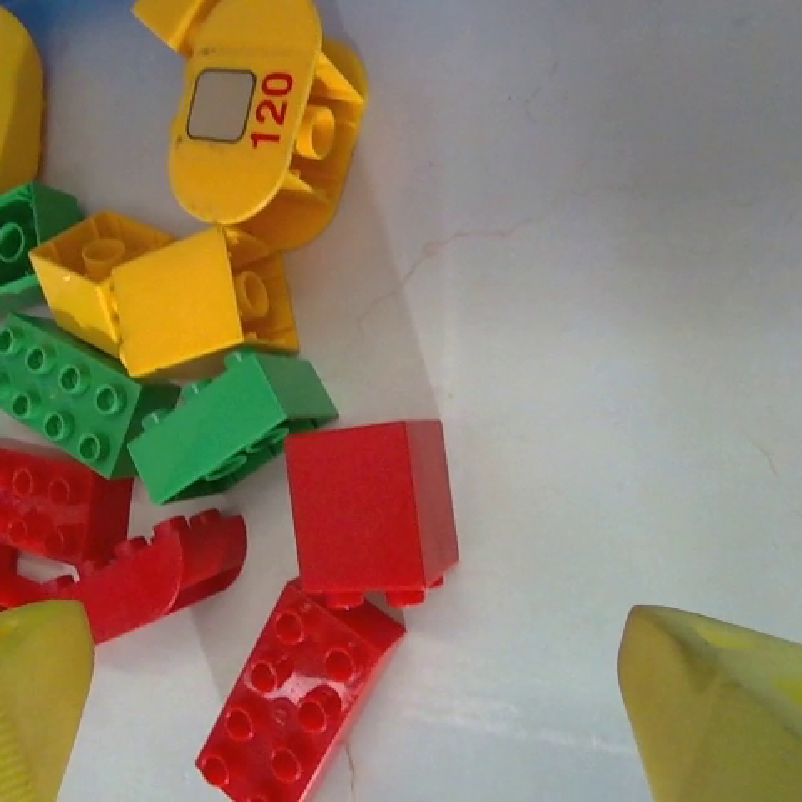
- From the end effector's own viewpoint, up or down to point at the red studded lego at column 301, row 710?
- down
- State whether the red studded lego at column 301, row 710 appears left or right of the gripper.
- left
- Distance, please: fingertips to the red block at column 373, row 507. [centimeters]
- 5.8 centimeters
- how far do the fingers have to go forward to get to the red studded lego at column 301, row 710
[centimeters]
- 4.5 centimeters
